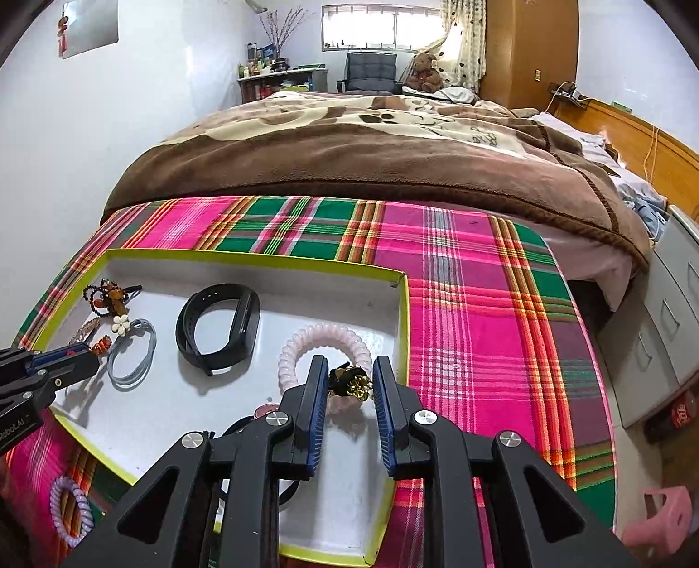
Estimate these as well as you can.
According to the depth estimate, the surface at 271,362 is 15.3 centimetres from the camera.
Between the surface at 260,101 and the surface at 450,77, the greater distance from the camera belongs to the surface at 450,77.
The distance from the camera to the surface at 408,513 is 9.4 centimetres.
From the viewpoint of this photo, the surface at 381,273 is 16.6 centimetres away.
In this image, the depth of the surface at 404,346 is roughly 13.1 centimetres.
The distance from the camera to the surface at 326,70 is 209.3 centimetres.
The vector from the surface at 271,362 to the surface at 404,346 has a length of 7.7 centimetres.
